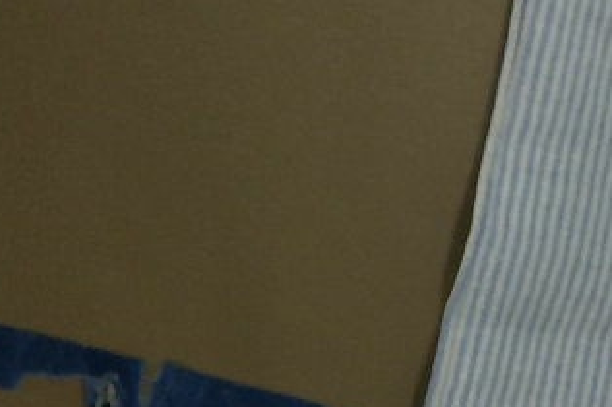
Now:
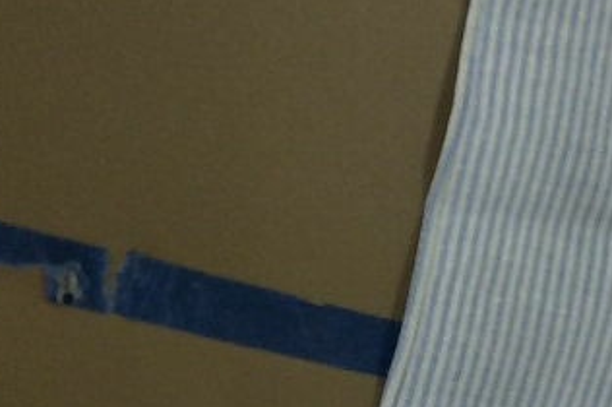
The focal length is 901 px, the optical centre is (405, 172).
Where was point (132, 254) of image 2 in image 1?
[166, 366]
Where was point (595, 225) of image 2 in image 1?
[601, 338]
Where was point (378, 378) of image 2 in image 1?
out of view
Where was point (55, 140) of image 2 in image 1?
[99, 259]
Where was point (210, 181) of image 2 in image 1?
[242, 297]
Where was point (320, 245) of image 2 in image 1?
[343, 356]
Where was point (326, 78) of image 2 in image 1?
[353, 200]
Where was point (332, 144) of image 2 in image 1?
[356, 262]
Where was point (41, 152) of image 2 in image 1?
[86, 270]
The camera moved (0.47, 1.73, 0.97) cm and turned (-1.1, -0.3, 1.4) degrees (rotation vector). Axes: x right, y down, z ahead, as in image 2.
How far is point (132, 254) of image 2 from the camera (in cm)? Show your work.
In image 1: (166, 366)
Lens distortion: small
Corrected for the turn = (166, 366) rotated by (1.1, 0.3, -1.4) degrees = (177, 353)
Shift in y = 353 - 254 = 99 px
Pixels from centre = 353 - 172 = 181 px
Depth = (focal length * move down - pixels from centre * move ahead) / shift = (901 * 1.73 - 181 * 0.97) / 99 = (1558.73 - 175.57) / 99 = 1383.16 / 99 = 14.0 cm
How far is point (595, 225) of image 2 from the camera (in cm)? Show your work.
In image 1: (601, 338)
Lens distortion: small
Corrected for the turn = (601, 338) rotated by (1.1, 0.3, -1.4) degrees = (609, 315)
Shift in y = 315 - 225 = 90 px
Pixels from centre = 315 - 172 = 143 px
Depth = (focal length * move down - pixels from centre * move ahead) / shift = (901 * 1.73 - 143 * 0.97) / 90 = (1558.73 - 138.71) / 90 = 1420.02 / 90 = 15.8 cm
